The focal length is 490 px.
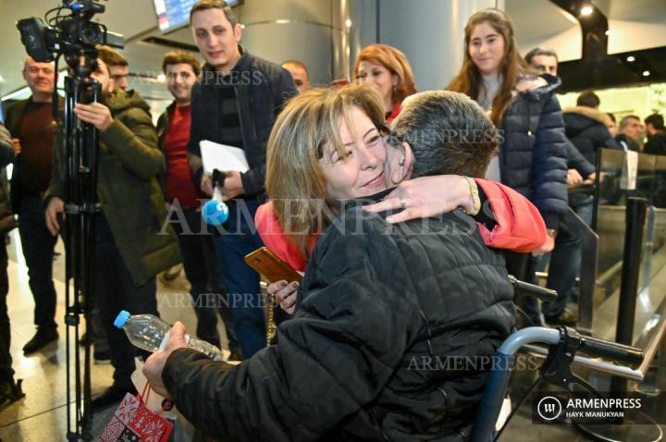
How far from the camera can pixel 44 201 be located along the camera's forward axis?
2.51m

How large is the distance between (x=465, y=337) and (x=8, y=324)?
253 cm

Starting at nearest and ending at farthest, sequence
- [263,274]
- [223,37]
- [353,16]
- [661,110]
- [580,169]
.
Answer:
[263,274] → [223,37] → [353,16] → [580,169] → [661,110]

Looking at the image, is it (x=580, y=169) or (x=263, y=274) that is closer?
(x=263, y=274)

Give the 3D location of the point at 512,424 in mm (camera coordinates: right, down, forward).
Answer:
(792, 898, 2162)

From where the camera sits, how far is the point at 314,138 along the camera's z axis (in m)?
1.11

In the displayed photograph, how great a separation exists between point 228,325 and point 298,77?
1745 mm

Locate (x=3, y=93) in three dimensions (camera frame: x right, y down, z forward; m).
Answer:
(-4.86, -1.88, 7.25)

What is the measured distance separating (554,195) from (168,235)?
1793mm

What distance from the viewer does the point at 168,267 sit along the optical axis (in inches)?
95.4

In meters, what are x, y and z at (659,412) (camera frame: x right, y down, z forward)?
(1.51, 0.89, 2.28)

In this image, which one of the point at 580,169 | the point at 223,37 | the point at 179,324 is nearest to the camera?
the point at 179,324

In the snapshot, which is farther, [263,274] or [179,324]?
[263,274]

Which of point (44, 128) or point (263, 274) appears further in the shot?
point (44, 128)

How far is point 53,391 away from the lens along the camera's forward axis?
2.53m

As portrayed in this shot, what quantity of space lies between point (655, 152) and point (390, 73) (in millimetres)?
4442

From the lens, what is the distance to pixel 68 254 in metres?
2.01

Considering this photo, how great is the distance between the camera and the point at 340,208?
122 cm

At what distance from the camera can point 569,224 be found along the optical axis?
2.70 m

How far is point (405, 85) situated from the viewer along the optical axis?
224 cm

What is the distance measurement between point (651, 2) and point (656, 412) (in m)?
6.19

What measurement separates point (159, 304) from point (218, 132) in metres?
2.18

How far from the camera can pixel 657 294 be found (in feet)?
11.1
